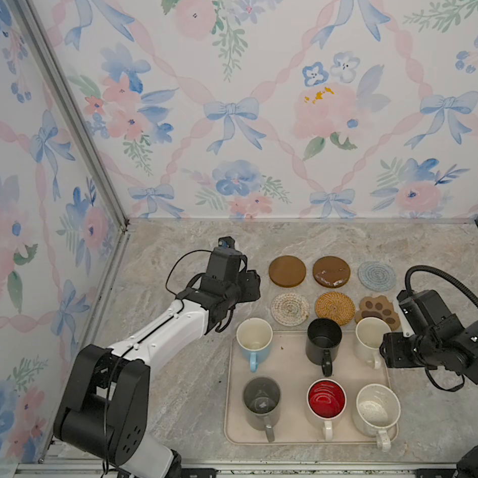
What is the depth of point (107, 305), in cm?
104.0
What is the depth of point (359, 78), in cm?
91.9
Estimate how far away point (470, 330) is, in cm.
56.4
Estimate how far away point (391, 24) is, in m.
0.828
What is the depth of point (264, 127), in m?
1.010
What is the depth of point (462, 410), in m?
0.854
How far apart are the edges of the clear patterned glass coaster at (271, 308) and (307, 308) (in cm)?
9.9
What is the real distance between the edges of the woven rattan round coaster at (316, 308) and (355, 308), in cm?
10.6
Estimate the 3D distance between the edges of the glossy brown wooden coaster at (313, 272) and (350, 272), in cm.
10.8
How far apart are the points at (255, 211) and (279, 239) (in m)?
0.132
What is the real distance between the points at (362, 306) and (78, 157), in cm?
87.1
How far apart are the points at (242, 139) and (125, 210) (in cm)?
47.4
